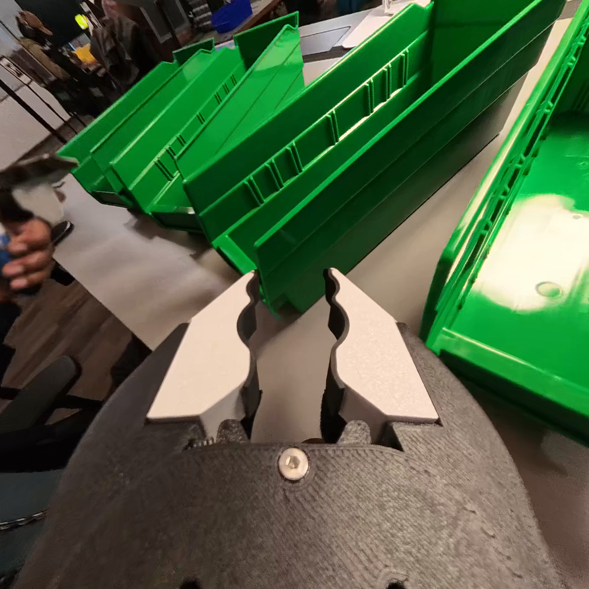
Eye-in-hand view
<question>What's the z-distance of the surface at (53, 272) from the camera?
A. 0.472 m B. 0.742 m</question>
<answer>A</answer>
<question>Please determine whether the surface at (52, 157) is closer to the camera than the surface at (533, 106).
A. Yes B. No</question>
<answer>B</answer>
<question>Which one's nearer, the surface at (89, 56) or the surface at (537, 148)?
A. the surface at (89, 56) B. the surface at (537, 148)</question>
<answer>B</answer>
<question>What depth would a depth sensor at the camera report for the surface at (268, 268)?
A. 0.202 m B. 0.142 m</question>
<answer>B</answer>
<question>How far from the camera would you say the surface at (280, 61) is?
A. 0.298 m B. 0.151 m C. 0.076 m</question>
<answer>A</answer>
